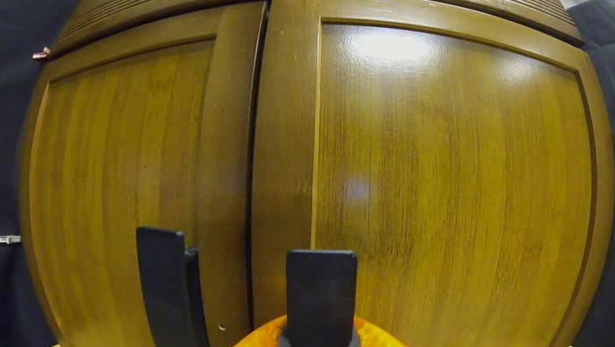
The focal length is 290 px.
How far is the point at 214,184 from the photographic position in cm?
15.8

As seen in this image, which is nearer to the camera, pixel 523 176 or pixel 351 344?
pixel 351 344

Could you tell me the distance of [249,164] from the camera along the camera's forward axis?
0.156 m

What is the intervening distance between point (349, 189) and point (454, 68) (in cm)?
10.8

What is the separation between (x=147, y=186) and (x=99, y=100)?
0.334 feet

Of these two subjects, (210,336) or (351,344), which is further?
(210,336)

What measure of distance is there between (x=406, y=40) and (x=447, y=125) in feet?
0.215

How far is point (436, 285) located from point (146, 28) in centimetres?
30.1

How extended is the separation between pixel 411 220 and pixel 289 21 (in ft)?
0.507

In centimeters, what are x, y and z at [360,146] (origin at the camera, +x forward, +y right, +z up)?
(14.7, 2.8, 1.7)

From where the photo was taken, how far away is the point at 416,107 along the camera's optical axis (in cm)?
14.5

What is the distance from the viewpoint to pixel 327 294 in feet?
0.345

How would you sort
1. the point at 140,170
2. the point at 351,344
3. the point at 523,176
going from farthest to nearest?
the point at 140,170, the point at 523,176, the point at 351,344

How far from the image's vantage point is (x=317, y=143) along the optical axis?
0.485 feet

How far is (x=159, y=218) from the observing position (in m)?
0.163

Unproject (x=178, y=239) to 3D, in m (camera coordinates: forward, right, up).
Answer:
(0.126, -0.065, -0.036)

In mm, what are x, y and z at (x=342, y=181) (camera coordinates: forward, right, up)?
(146, 18, -5)

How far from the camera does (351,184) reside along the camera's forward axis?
146 millimetres

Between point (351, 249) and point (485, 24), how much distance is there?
0.648ft

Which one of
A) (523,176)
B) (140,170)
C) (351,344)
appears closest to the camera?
(351,344)

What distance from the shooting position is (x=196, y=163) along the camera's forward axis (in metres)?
0.162

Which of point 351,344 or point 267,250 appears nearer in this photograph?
point 351,344

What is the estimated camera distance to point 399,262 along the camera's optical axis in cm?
14.0
